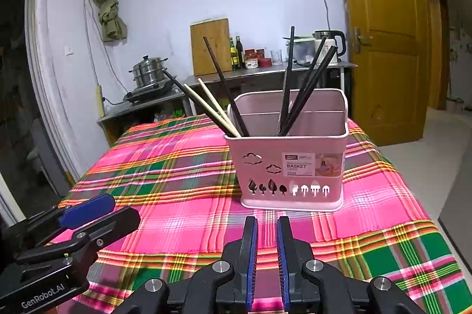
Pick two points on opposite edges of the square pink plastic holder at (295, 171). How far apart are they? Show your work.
Actual size ~ 13.6 cm
Edge pixels: (230, 150), (345, 150)
Size in the image = 345 - 230 = 115 px
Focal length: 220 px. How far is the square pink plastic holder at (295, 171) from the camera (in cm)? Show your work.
Depth = focal length * actual size / size in the image = 220 * 13.6 / 115 = 26.0 cm
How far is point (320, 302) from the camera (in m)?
0.062
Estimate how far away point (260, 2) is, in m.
1.343
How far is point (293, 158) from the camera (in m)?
0.253
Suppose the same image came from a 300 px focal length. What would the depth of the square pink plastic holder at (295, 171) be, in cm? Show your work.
Depth = focal length * actual size / size in the image = 300 * 13.6 / 115 = 35.5 cm
